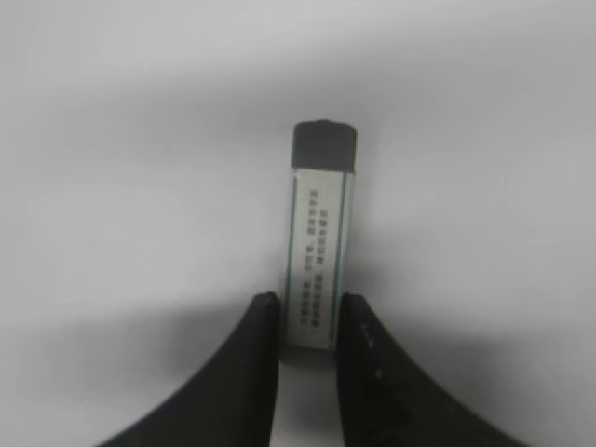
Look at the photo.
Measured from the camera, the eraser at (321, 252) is 4.5 in away.
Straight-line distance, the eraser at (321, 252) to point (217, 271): 1.6 in.
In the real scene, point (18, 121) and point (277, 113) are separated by 3.2 in, point to point.
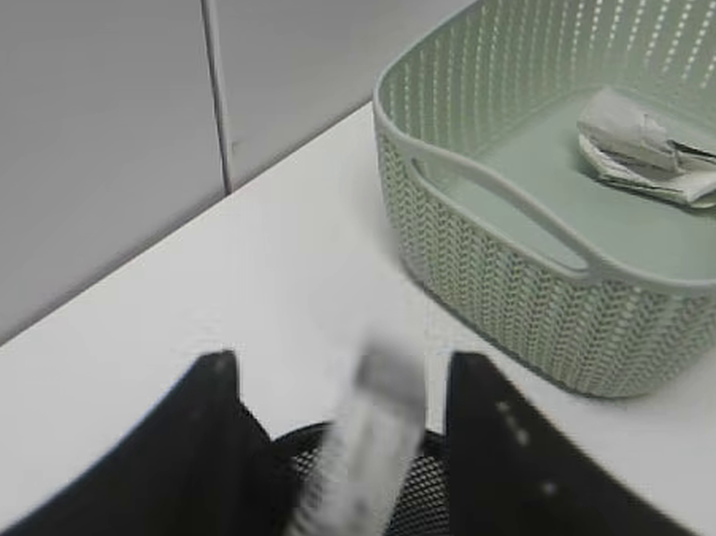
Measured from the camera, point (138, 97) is 12.1 in away.
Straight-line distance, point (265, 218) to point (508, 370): 5.2 in.
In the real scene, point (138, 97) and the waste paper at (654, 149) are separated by 8.9 in, point to point.
